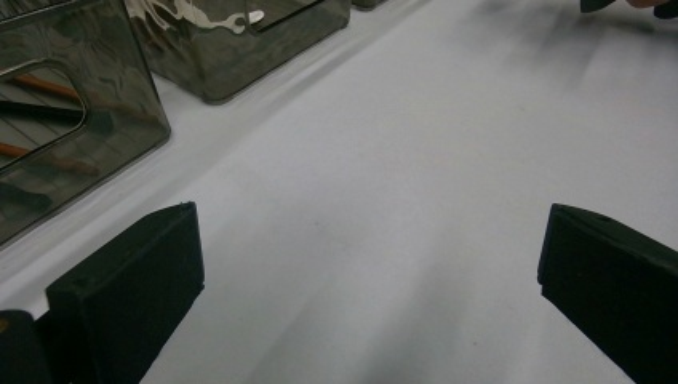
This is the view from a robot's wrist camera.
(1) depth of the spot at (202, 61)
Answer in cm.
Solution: 19.1
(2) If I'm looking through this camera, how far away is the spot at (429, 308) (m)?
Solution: 0.141
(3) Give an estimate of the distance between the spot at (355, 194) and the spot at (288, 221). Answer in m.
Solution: 0.037
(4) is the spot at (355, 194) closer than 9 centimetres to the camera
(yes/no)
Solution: no
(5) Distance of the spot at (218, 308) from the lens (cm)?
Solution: 13.5
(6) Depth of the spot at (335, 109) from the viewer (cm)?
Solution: 21.8
